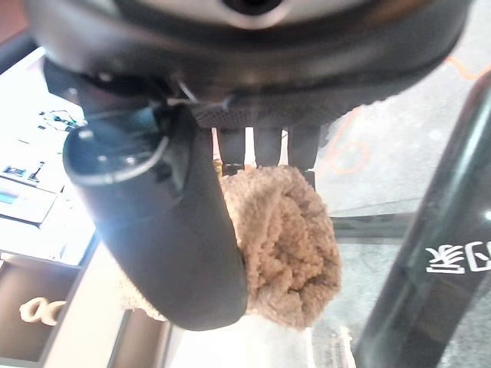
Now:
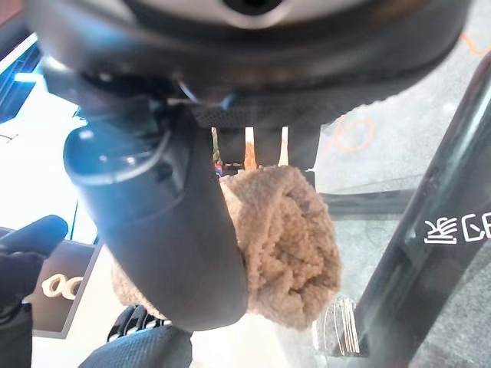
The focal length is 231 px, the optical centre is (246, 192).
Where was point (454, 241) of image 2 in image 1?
[460, 271]
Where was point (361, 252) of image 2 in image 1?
[358, 277]
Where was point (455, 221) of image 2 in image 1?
[460, 249]
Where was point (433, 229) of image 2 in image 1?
[436, 257]
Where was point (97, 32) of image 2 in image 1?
on the gripper
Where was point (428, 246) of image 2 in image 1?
[431, 275]
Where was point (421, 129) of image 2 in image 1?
[412, 153]
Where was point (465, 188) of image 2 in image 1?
[466, 214]
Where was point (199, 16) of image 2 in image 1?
on the gripper
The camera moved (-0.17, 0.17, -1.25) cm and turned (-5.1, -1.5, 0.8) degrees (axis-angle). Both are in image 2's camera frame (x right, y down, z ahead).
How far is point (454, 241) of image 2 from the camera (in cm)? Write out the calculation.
Match in image 1: (460, 271)
Lens distortion: small
Without the rotation = (460, 271) rotated by (5.1, 1.5, -0.8) degrees = (467, 247)
Parallax in x = 467 - 454 = 13 px
Pixels from centre = 467 - 246 = 221 px
Depth = (focal length * move right - pixels from centre * move ahead) / parallax = (231 * (-0.17) - 221 * (-1.25)) / 13 = (-39.27 - (-276.25)) / 13 = 236.98 / 13 = 18.2 cm
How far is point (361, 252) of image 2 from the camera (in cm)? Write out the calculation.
Match in image 1: (358, 277)
Lens distortion: small
Without the rotation = (358, 277) rotated by (5.1, 1.5, -0.8) degrees = (363, 254)
Parallax in x = 363 - 361 = 2 px, too small to triangulate
Depth ~ 64.1 cm
